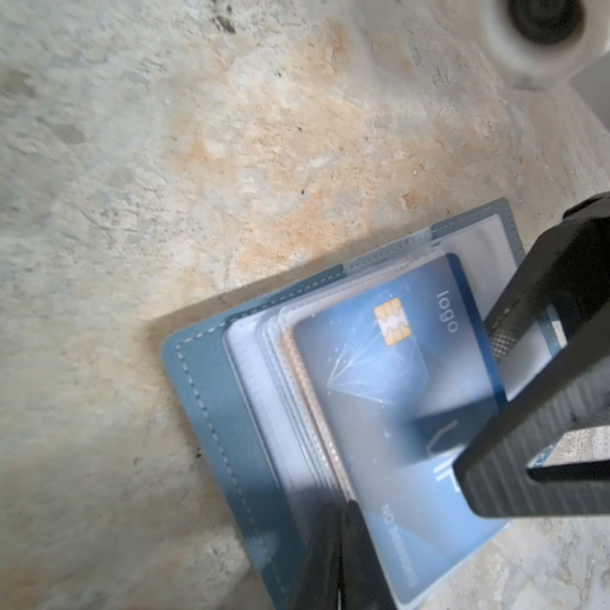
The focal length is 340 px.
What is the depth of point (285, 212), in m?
0.110
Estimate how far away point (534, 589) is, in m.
0.147
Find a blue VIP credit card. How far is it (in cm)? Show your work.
Pixel: (397, 357)
Edge pixels: (366, 291), (479, 546)
Size in pixels = √((479 - 366)² + (546 - 291)²) = 279 px
True size ≈ 8.4 cm
Depth = focal length × true size / size in pixels = 340 × 8.4 / 279 = 10.2 cm
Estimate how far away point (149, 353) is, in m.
0.086
